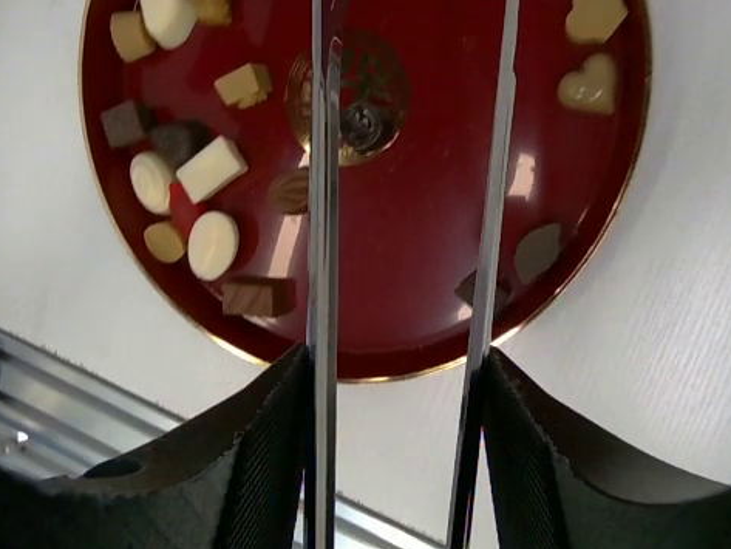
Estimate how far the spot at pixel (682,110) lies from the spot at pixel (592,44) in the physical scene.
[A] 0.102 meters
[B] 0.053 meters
B
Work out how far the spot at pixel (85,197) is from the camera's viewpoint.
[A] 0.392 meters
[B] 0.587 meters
A
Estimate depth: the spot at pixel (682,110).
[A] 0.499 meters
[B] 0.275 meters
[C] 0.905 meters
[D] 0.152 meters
B
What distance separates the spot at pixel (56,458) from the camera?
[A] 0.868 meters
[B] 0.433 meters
B
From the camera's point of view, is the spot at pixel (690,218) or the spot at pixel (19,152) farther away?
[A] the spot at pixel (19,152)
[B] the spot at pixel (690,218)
A
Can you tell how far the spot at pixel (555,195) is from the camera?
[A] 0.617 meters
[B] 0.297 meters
B
